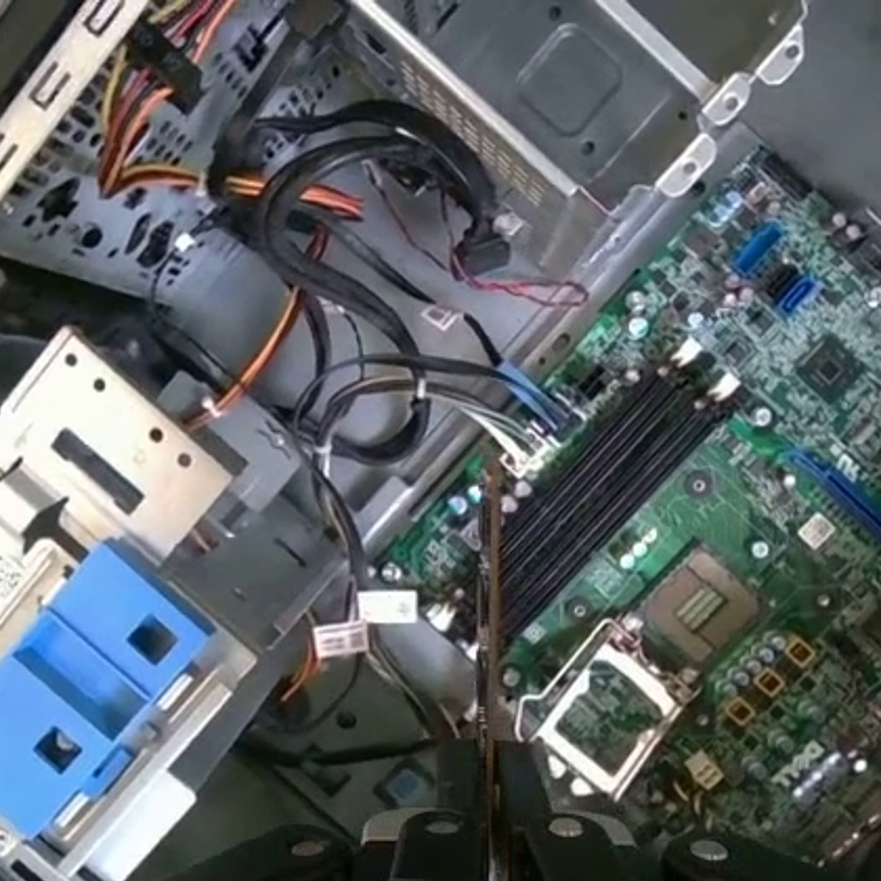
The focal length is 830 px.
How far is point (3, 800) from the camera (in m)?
0.229
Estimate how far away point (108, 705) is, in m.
0.229
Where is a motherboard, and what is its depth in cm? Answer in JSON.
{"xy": [793, 514], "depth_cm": 35.5}
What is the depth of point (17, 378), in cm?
25.4
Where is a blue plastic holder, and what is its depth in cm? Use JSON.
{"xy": [43, 735], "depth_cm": 22.5}
